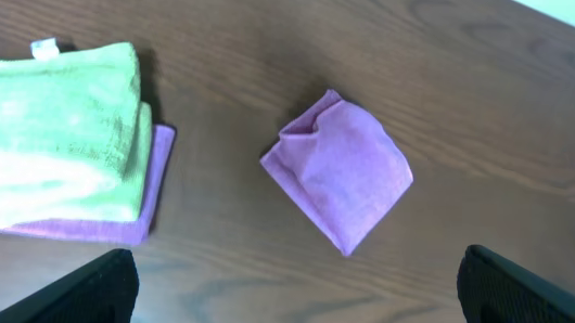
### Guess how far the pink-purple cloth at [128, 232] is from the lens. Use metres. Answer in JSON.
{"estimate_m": 0.319}

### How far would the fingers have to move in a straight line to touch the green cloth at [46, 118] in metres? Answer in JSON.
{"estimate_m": 0.265}

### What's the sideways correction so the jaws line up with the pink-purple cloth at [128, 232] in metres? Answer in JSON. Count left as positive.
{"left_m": 0.148}

